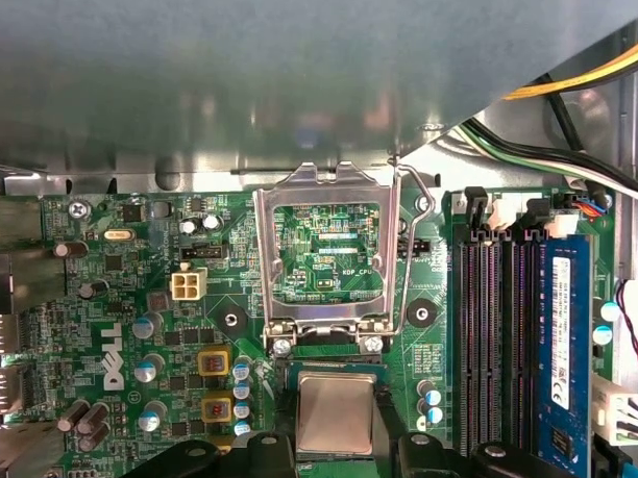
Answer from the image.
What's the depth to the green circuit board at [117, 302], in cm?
About 16 centimeters from the camera.

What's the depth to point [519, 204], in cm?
About 16 centimeters from the camera.

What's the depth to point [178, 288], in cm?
About 15 centimeters from the camera.

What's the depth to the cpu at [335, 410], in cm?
About 16 centimeters from the camera.

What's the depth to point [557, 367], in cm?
About 15 centimeters from the camera.

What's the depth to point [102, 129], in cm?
About 9 centimeters from the camera.

